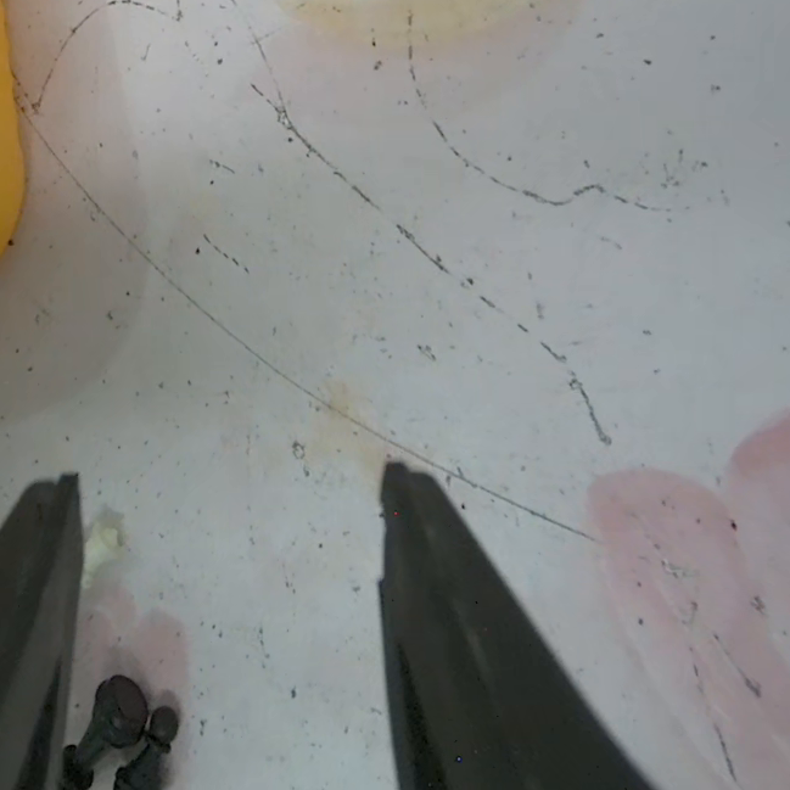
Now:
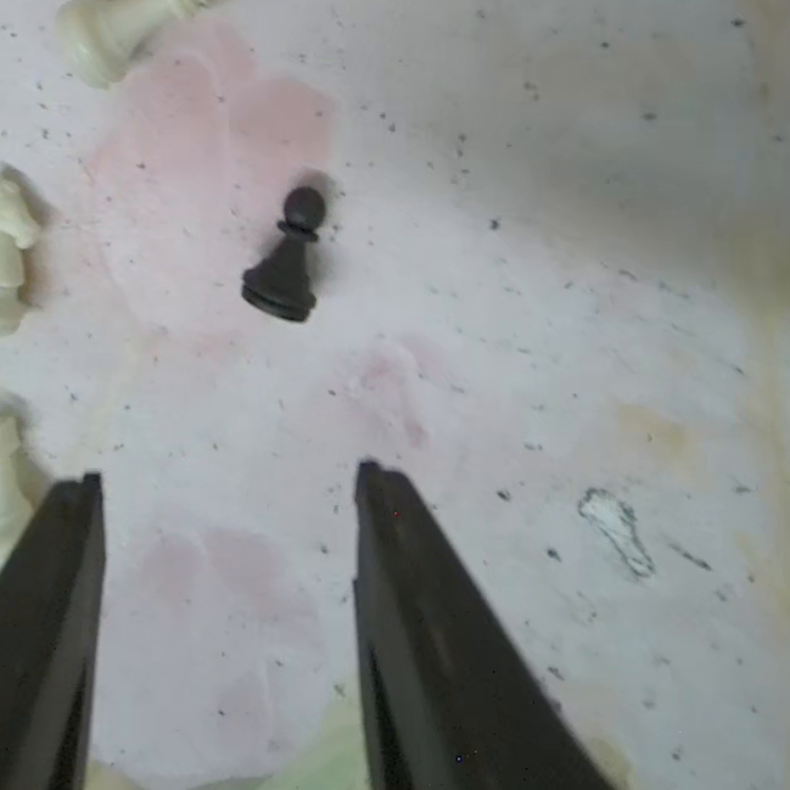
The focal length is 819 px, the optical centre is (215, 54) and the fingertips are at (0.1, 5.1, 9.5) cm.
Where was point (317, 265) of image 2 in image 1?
[171, 769]
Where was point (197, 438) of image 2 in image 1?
out of view
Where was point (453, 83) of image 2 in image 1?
[248, 593]
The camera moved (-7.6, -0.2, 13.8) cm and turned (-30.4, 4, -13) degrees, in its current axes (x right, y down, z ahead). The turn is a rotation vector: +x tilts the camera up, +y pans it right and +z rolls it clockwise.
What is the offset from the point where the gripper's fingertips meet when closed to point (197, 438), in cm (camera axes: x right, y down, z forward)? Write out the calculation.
Same point in image 1: out of view, so can't triangulate
Depth ≈ 18.7 cm
Right of the camera ≈ -0.4 cm
Down from the camera ≈ 8.2 cm
Offset = (right, down, depth) - fingertips = (-0.4, 8.2, 18.7) - (0.1, 5.1, 9.5) = (-0.5, 3.1, 9.2) cm
Is that point where the fingertips would close? no
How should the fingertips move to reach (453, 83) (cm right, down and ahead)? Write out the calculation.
Same point in image 1: (248, 593)
Lens distortion: small
Without the rotation = (248, 593) rotated by (30.4, -4, 13) degrees = (132, 89)
Disparity in x = 132 - 453 = -321 px
Pixels from centre = 132 - 215 = -83 px
Depth = (focal length · move right - pixels from centre · move ahead) / disparity = (819 · (-7.6) - (-83) · 13.8) / (-321) = (-6224.4 - (-1145.4)) / (-321) = -5079 / (-321) = 15.8 cm
Right of the camera = (x - centre x) · depth / focal length = (453 - 215) · 15.8 / 819 = 4.6 cm
Down from the camera = (y - centre y) · depth / focal length = (83 - 54) · 15.8 / 819 = 0.6 cm
Offset = (right, down, depth) - fingertips = (4.6, 0.6, 15.8) - (0.1, 5.1, 9.5) = (4.5, -4.5, 6.3) cm
Is that point where the fingertips would close? no
